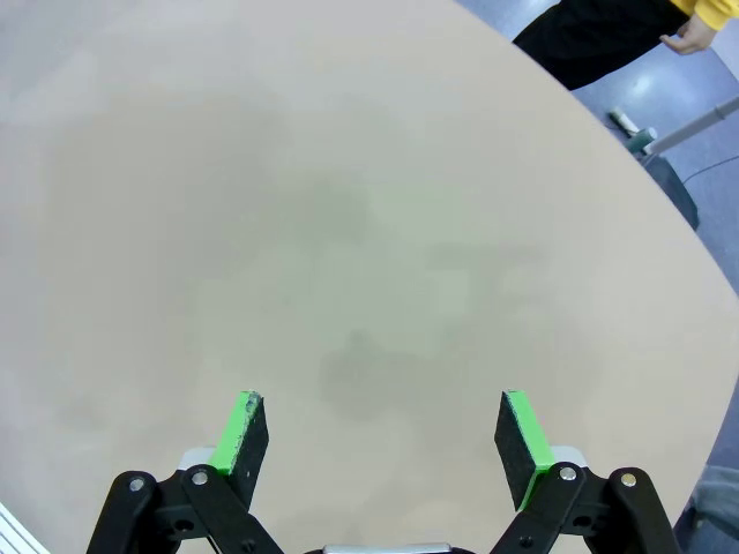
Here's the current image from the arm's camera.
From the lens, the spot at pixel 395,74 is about 30.1 cm away.
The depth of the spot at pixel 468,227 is 29.4 cm.
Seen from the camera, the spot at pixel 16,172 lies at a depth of 24.0 cm.
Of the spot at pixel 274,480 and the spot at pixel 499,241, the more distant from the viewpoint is the spot at pixel 499,241.
